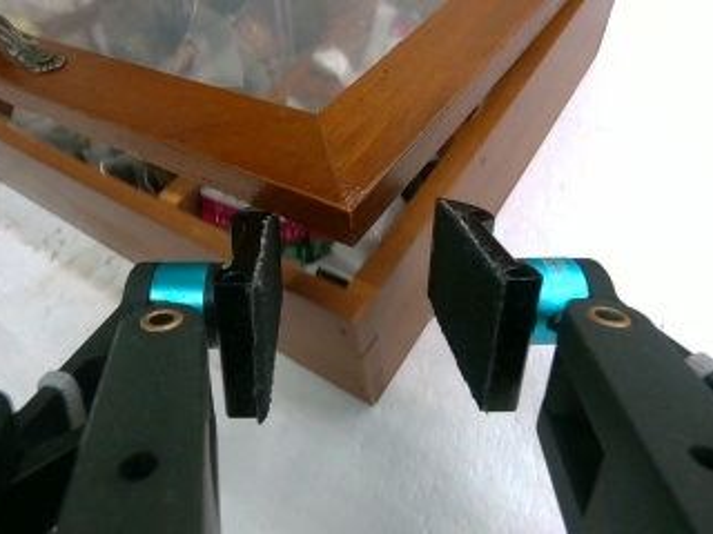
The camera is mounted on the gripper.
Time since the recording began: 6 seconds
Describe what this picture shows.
A two-fingered gripper is in front of the corner of a brown wooden box with a clear-topped lid, which sits slightly open on a white surface.
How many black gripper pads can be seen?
There are two black gripper pads.
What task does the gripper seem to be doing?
It seems to be opening or closing the lid of a wooden box.
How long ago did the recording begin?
6 seconds ago
is the camera less than 0.11 m away from the brass handle at [3, 41]
No.
